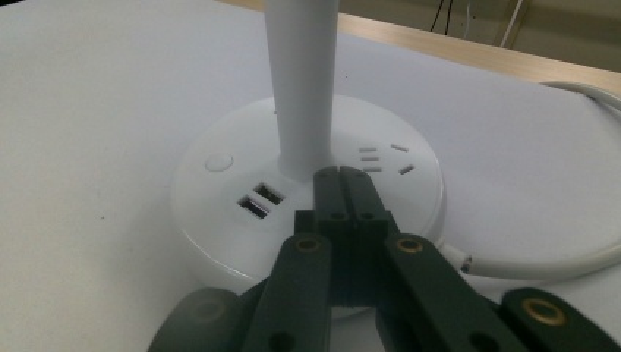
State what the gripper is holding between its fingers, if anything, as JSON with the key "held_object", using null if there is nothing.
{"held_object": null}
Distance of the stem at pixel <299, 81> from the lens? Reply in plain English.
It's roughly 0.100 m from the lens.
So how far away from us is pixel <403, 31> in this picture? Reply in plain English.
Depth: 0.351 m.
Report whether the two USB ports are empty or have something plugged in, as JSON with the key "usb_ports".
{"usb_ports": "empty"}
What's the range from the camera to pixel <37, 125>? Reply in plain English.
The camera is 0.211 m from pixel <37, 125>.
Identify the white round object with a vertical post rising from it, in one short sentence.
It is a base with built-in power sockets and USB ports, possibly that of a lamp.
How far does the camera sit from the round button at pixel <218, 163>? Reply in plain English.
About 0.137 m.
